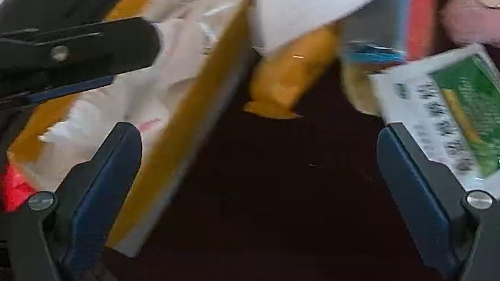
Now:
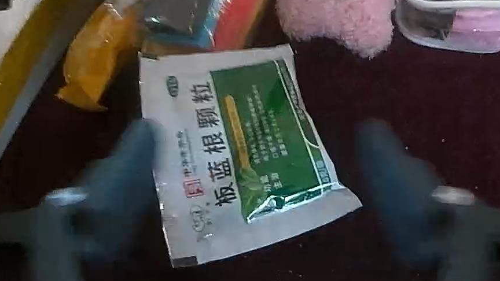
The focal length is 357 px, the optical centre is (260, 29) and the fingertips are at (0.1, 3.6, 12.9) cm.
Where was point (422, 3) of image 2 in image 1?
out of view
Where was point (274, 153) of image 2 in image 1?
[493, 125]
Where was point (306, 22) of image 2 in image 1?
[473, 31]
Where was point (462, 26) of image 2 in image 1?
out of view
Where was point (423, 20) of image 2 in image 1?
out of view
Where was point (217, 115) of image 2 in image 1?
[442, 106]
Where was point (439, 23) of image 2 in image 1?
out of view
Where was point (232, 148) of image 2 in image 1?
[460, 128]
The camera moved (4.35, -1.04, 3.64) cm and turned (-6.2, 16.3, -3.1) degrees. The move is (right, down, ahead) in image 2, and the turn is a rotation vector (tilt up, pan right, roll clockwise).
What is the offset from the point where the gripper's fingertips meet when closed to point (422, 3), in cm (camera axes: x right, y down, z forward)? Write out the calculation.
Same point in image 1: out of view, so can't triangulate
Estimated depth ≈ 13.7 cm
Right of the camera ≈ 6.7 cm
Down from the camera ≈ -1.1 cm
From the fingertips = (right, down, depth) - fingertips = (6.7, -1.1, 13.7) - (0.1, 3.6, 12.9) = (6.6, -4.7, 0.8) cm
Between the fingers? no
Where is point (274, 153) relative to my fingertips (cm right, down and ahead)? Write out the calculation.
Same point in image 1: (493, 125)
Lens distortion: too large to triangulate
Estimated depth ≈ 12.4 cm
Right of the camera ≈ 0.5 cm
Down from the camera ≈ 4.5 cm
From the fingertips = (right, down, depth) - fingertips = (0.5, 4.5, 12.4) - (0.1, 3.6, 12.9) = (0.4, 0.9, -0.5) cm
Between the fingers? yes
